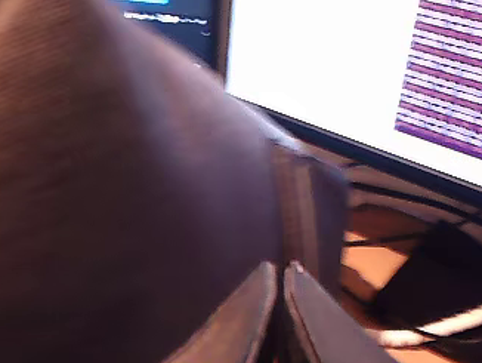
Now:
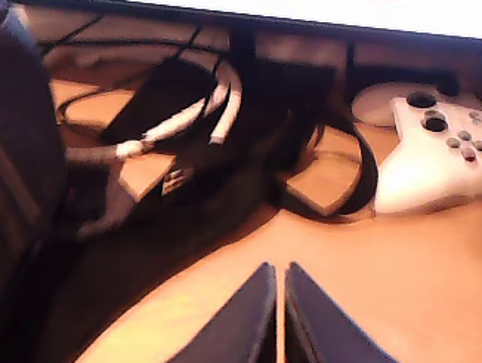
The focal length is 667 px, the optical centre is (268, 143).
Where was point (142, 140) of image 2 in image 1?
[421, 332]
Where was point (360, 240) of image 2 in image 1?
out of view
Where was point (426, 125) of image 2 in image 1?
out of view
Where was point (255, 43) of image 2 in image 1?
out of view
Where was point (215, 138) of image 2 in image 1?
out of view
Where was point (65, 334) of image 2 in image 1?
out of view
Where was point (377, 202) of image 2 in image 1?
out of view
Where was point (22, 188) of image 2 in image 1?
out of view
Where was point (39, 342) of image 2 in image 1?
out of view
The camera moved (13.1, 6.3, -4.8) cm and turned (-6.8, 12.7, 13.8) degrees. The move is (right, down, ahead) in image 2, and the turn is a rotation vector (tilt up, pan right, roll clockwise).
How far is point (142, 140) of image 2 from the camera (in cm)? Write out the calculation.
Match in image 1: (421, 332)
Lens distortion: small
With the camera's turn undone = (421, 332) rotated by (6.8, -12.7, -13.8) degrees = (299, 223)
Disparity in x = 299 - 142 = 157 px
Pixels from centre = 299 - 268 = 31 px
Depth = (focal length × move right - pixels from centre × move ahead) / disparity = (667 × 13.1 - 31 × (-4.8)) / 157 = (8737.7 - (-148.8)) / 157 = 8886.5 / 157 = 56.6 cm
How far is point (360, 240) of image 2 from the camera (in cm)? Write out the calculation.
Match in image 1: out of view, so can't triangulate
Depth by eye ≈ 49.2 cm
